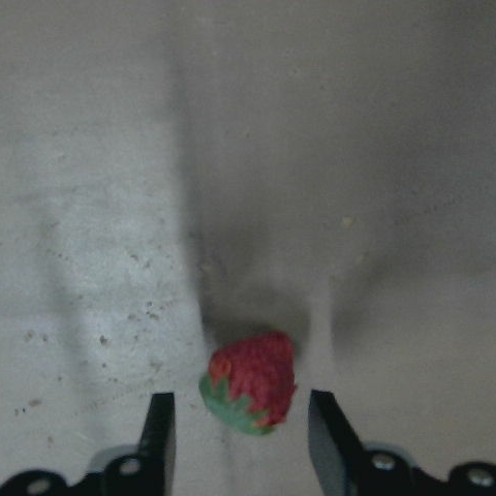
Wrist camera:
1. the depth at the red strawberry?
6.2 inches.
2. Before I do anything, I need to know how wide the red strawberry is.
1.3 inches.
